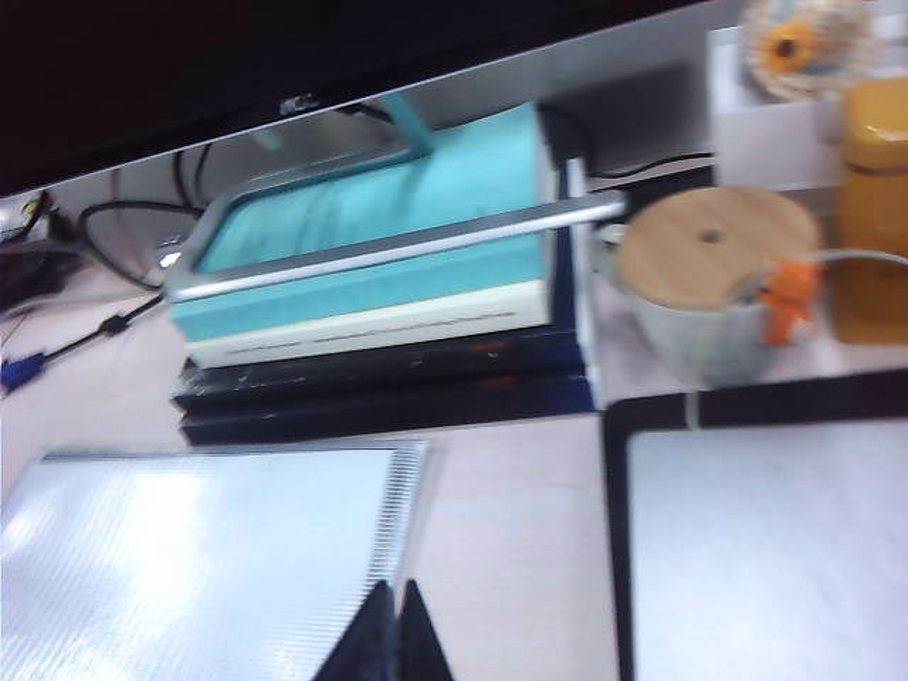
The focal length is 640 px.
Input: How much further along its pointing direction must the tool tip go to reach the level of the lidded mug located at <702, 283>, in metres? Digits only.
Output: 0.239
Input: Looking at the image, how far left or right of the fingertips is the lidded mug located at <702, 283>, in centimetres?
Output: 12.8 to the right
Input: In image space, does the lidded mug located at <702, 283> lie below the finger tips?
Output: no
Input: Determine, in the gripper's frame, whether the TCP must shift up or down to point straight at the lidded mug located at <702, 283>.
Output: down
